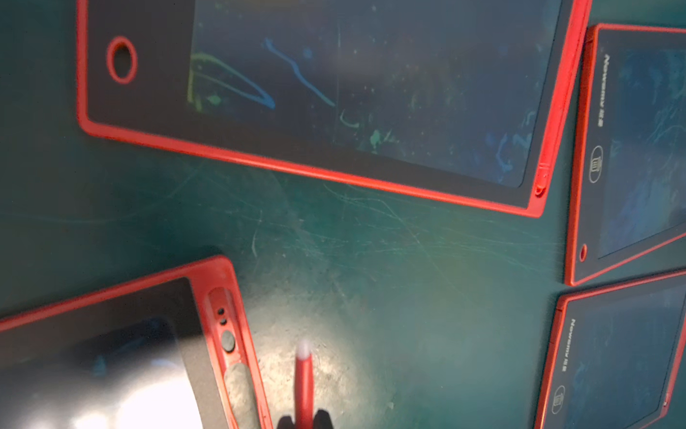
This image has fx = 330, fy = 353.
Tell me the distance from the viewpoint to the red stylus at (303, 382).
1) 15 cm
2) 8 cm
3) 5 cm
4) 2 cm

2

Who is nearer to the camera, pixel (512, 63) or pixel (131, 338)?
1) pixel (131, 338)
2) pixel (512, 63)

1

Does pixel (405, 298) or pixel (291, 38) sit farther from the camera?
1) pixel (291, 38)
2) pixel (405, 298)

2

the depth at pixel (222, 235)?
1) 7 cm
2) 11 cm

2

